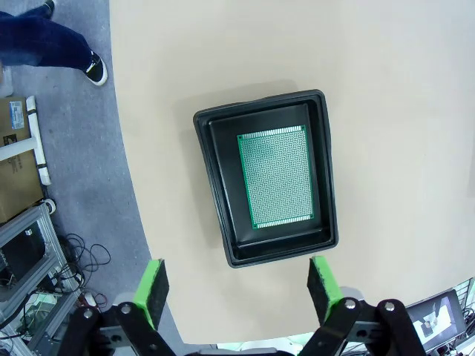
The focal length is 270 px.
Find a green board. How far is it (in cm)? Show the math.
Location: (274, 155)
Edge pixels: (245, 182), (309, 171)
Size in pixels = sqrt((309 - 245)**2 + (182 - 171)**2) = 65 px
Actual size ~ 7.8 cm
Distance from the camera = focal length * actual size / size in pixels = 270 * 7.8 / 65 = 32.4 cm
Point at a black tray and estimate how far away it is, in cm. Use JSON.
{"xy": [248, 245], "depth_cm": 33.6}
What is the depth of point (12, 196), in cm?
93.8
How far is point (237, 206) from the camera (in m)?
0.32
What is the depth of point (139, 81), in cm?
27.6
